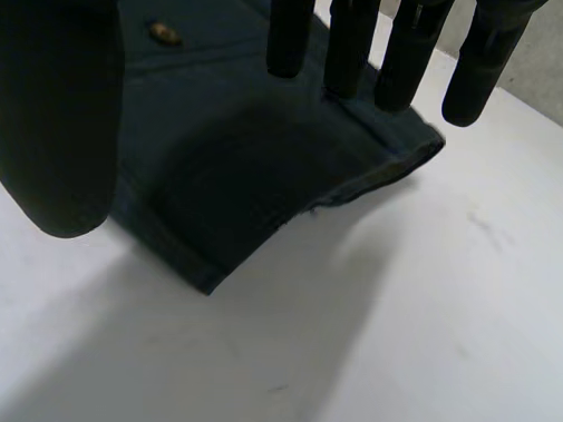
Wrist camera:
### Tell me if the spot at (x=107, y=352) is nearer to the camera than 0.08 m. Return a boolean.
false

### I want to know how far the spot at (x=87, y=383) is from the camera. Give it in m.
0.130 m

